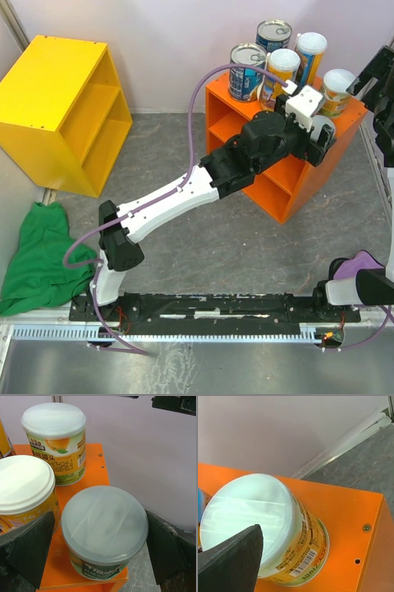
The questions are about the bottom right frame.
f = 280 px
camera to the spot at pixel (x=208, y=539) distance pls
Answer in m.
Depth: 0.214 m.

In this picture, how far from the camera is the spot at pixel (x=366, y=525)? Answer in m.
The depth is 0.256 m.

How far does the spot at pixel (x=253, y=424) lie from the point of view of this shot? Answer in m.
Around 0.585 m.

Is the spot at pixel (x=297, y=485) nearer the camera than the spot at pixel (x=205, y=452), or is it the reverse?
The spot at pixel (x=297, y=485) is in front.

Quick one: depth of the spot at pixel (x=205, y=455)? Answer in m.
Somewhere near 0.593 m.

Judge whether the spot at pixel (x=243, y=423) lies more than 1 m away from the camera. Yes or no?
No.

Can you estimate how far the spot at pixel (x=205, y=452) is from the spot at pixel (x=243, y=423)? Answer in m.
Best guess: 0.094 m.

Estimate, in the real 3D scene, the distance from the spot at pixel (x=297, y=485) to the spot at pixel (x=366, y=525). Answer in m.
Best guess: 0.091 m.

